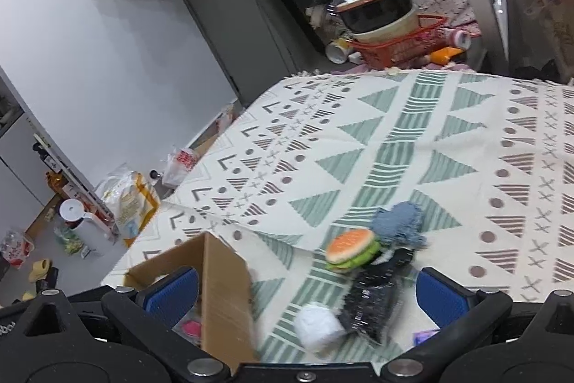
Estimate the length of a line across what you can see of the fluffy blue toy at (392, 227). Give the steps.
Physical span ≈ 5.5 cm
Opposite edges: (372, 230), (422, 223)
Span in the image = √((422 - 372)² + (230 - 223)²) = 50 px
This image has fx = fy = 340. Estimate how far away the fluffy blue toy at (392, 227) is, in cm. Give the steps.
Distance from the camera = focal length · physical span / span in the image = 340 · 5.5 / 50 = 37.4 cm
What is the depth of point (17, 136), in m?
1.738
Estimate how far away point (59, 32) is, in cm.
101.3
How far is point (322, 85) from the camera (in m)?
0.700
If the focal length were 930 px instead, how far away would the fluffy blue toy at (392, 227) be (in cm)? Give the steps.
Distance from the camera = focal length · physical span / span in the image = 930 · 5.5 / 50 = 102.3 cm
